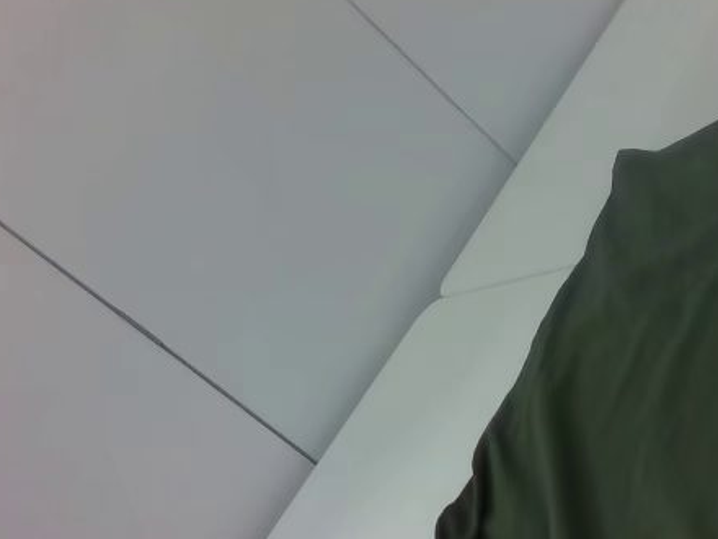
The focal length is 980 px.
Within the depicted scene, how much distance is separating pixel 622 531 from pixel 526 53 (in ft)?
2.375

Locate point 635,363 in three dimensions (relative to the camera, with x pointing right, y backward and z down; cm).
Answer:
(16.5, -58.2, 5.6)

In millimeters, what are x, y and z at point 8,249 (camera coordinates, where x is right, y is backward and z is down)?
(-304, -887, -17)

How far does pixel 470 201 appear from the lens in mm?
1063

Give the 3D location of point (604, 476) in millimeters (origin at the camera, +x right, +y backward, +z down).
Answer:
(134, -530, 113)

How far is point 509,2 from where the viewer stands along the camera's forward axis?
1.103 meters

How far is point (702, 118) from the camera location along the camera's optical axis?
752 millimetres

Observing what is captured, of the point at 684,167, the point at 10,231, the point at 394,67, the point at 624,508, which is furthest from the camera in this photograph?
the point at 394,67

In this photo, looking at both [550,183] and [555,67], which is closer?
[550,183]

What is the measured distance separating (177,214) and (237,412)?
19.6 cm

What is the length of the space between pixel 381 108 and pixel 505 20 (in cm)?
18.6

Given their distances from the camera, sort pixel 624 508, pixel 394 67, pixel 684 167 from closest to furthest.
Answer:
1. pixel 624 508
2. pixel 684 167
3. pixel 394 67

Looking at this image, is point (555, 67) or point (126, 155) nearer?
point (126, 155)

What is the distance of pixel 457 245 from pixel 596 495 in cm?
54.7

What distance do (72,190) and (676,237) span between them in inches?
21.19

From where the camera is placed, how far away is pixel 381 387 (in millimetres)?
954

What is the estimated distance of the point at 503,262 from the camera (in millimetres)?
904

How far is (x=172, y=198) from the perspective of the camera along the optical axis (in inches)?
37.20

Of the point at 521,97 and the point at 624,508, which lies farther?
the point at 521,97

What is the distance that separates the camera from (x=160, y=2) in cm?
95.6

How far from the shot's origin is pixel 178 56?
959 mm

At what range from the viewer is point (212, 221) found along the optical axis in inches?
37.72

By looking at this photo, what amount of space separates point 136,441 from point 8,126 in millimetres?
300
